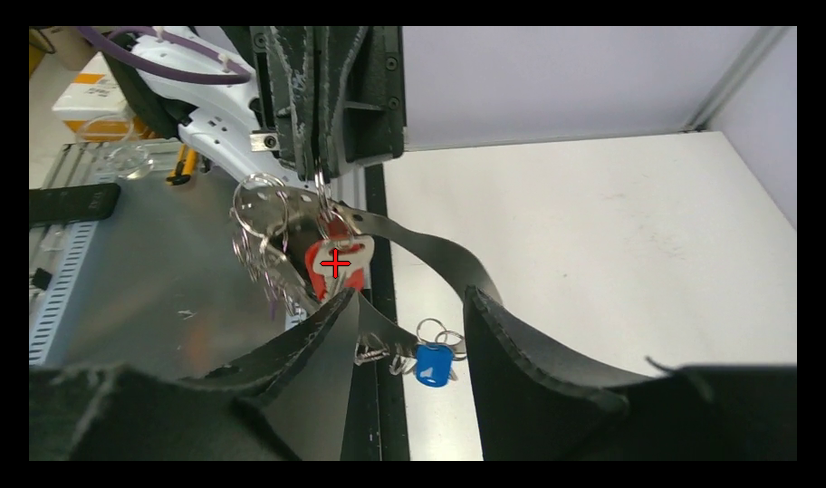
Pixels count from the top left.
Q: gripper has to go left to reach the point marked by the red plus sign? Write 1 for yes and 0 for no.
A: 1
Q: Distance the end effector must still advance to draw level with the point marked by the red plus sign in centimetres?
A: About 0.7 cm
